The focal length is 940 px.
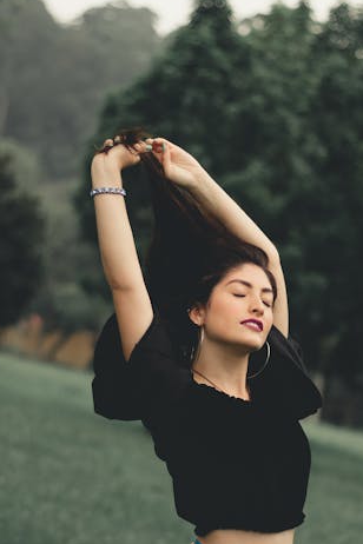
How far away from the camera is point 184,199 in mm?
3069

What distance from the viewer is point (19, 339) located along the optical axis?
2344 inches

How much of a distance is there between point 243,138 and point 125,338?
63.6 ft

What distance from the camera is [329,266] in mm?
21008

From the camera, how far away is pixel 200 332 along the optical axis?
2.95 m

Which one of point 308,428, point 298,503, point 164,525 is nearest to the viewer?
point 298,503

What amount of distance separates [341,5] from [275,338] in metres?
24.0

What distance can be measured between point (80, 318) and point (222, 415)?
5777 cm

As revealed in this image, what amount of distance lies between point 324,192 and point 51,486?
11849 mm

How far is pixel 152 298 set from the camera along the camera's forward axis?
3.10 m

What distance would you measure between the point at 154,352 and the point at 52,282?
2444 inches

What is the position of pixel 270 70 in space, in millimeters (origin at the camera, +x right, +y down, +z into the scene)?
(2212, -5023, 23224)

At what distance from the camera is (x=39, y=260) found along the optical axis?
32.6 meters

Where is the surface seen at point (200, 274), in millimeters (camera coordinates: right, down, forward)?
(62, 9, 2990)

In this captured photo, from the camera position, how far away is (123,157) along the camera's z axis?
2.95 m

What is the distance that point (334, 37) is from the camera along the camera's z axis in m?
25.3

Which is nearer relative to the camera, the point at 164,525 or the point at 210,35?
the point at 164,525

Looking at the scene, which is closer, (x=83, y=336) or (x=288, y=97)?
(x=288, y=97)

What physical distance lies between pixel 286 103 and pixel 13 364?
75.8ft

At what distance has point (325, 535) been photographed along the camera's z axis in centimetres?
1103

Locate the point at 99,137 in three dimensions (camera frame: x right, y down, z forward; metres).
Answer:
(-1.92, -3.17, 22.12)

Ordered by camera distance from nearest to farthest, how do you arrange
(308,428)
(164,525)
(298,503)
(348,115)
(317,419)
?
(298,503), (164,525), (348,115), (308,428), (317,419)

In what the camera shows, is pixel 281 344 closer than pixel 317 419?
Yes
